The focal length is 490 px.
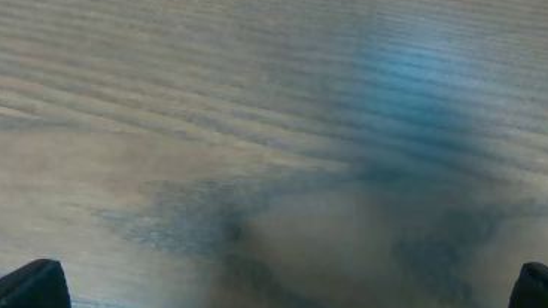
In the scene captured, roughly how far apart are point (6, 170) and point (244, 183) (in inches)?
3.95

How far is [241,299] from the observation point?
0.612 feet

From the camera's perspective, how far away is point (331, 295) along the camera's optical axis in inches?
7.35

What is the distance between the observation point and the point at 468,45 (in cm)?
22.5

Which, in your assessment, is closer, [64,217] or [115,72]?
[64,217]

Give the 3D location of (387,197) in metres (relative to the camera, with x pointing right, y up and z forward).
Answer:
(0.047, -0.017, 0.199)

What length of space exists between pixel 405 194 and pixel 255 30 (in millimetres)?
103

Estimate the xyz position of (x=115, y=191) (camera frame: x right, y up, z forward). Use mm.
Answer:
(-65, -15, 202)

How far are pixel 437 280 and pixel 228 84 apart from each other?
0.120 m

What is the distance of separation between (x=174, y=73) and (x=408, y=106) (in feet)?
0.351

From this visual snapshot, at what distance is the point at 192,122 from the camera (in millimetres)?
212

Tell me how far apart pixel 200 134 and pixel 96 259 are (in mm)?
64

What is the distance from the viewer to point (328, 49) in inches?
8.84

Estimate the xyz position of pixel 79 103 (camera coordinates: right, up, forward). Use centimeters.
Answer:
(-8.7, 2.3, 21.6)

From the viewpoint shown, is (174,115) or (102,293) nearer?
(102,293)

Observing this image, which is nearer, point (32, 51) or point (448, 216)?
point (448, 216)

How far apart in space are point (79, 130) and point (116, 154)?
2.1 centimetres

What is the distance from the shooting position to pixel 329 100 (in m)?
0.215

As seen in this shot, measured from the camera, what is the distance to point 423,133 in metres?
0.209

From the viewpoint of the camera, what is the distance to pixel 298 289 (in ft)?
0.616

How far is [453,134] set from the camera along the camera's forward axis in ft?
0.684
